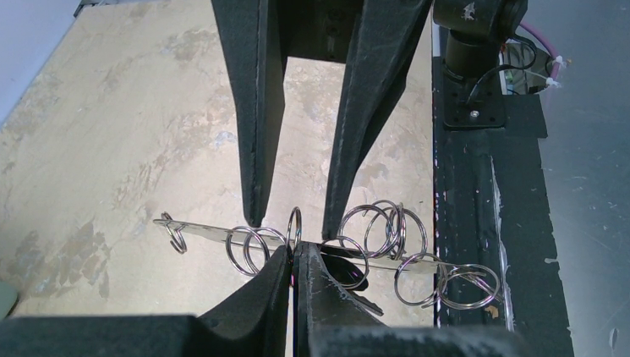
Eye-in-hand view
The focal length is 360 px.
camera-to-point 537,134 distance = 0.411 m
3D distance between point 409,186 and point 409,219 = 0.042 m
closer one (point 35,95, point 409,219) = point 409,219
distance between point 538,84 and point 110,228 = 0.569 m
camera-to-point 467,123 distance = 0.434 m
